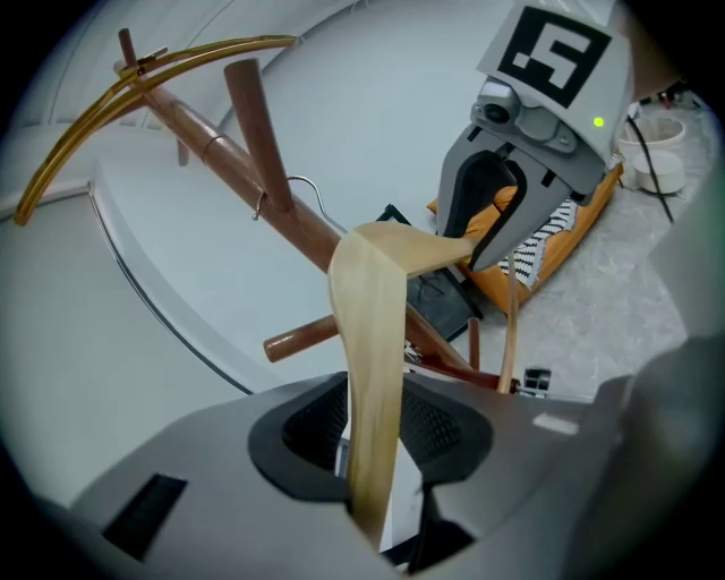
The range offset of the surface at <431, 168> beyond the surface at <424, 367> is 0.92 m.
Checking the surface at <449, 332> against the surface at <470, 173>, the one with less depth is the surface at <470, 173>.
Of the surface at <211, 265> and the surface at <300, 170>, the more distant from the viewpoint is the surface at <300, 170>.
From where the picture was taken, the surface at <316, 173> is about 1.13 m away.
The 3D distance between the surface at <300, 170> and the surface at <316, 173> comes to 0.13 m.
